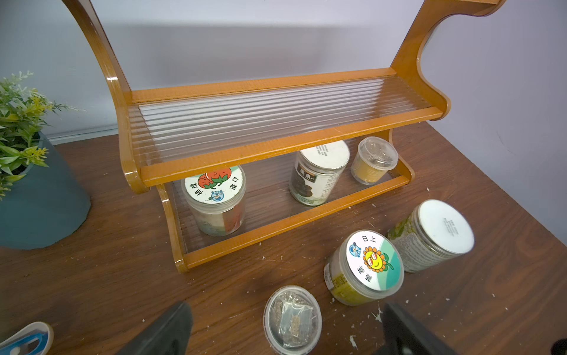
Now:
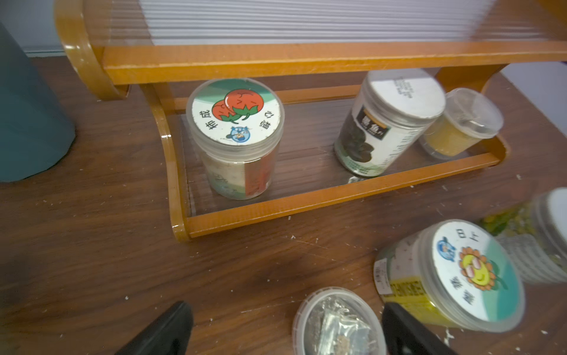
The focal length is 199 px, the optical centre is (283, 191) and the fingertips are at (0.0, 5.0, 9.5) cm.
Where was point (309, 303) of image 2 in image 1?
[272, 298]
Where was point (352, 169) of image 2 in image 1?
[302, 201]
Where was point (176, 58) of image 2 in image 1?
[179, 168]
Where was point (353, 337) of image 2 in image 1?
[302, 315]
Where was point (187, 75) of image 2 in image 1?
[185, 175]
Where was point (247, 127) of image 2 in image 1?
[221, 190]
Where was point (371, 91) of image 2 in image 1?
[301, 155]
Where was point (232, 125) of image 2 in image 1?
[212, 190]
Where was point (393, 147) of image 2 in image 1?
[323, 185]
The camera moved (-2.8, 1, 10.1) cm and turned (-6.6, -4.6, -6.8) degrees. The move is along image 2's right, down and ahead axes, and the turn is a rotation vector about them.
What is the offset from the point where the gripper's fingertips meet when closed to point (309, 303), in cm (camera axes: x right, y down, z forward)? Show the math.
Same point in image 1: (272, 298)
Lens distortion: small, but non-square pixels can throw off triangulation
Depth by eye: about 15.6 cm
Right of the camera: about 2.0 cm
Down from the camera: about 8.2 cm
From the fingertips = (right, down, depth) - fingertips = (2.0, 8.2, 15.6) - (0.0, 5.0, 9.5) = (2.0, 3.2, 6.1) cm
Is that point where the fingertips would close? no
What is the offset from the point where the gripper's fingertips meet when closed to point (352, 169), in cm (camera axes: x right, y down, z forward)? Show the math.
Same point in image 1: (302, 201)
Lens distortion: small
Corrected for the turn = (302, 201) rotated by (6.6, 4.6, 6.8) degrees = (318, 181)
Shift in x = 318 - 352 = -34 px
Pixels from centre = 318 - 283 = 35 px
Depth = (focal length * move right - pixels from centre * move ahead) / shift = (199 * (-2.8) - 35 * 10.1) / (-34) = (-557.2 - 353.5) / (-34) = -910.7 / (-34) = 26.8 cm
Right of the camera: about 9.3 cm
Down from the camera: about -2.8 cm
From the fingertips = (right, down, depth) - fingertips = (9.3, -2.8, 26.8) - (0.0, 5.0, 9.5) = (9.3, -7.8, 17.3) cm
Is that point where the fingertips would close? no
